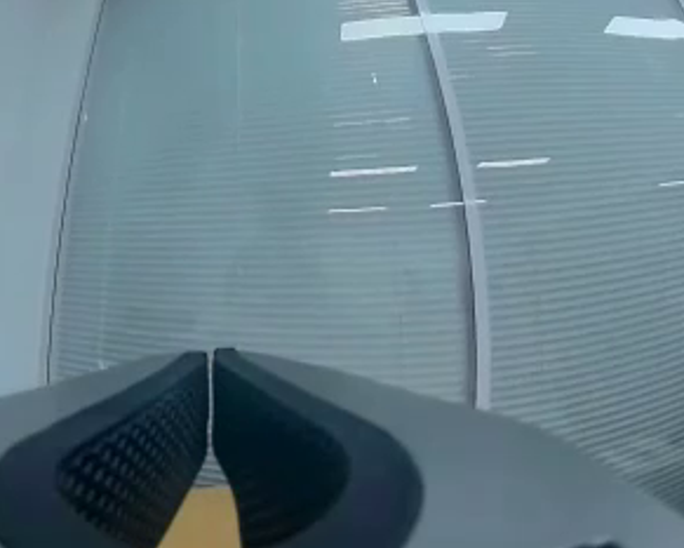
[request] What's the spatial distance between point column 342, row 92 and point column 501, row 208? (Unit: centimetres) Tell me briefly.
[reply] Somewhere around 48.1 centimetres.
[request] Point column 151, row 90 and point column 52, row 226: distance? (Unit: centimetres) Tell me briefly.
[reply] Somewhere around 51.3 centimetres.
[request] Point column 311, row 128: more than 150 centimetres from the lens or not? True or false?
[reply] False
